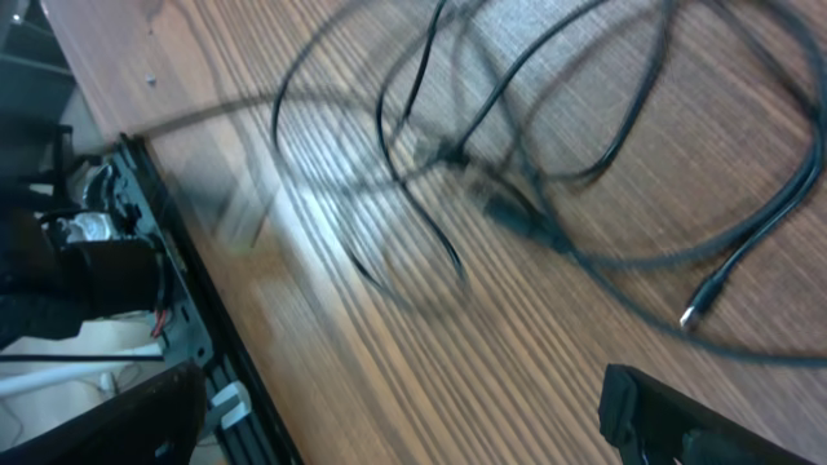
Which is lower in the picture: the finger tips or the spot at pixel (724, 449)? the spot at pixel (724, 449)
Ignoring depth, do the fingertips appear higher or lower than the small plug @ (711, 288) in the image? lower
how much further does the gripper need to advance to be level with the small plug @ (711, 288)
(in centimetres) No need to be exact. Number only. 9
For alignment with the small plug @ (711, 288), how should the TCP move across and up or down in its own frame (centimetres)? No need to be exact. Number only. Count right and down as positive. (13, 3)
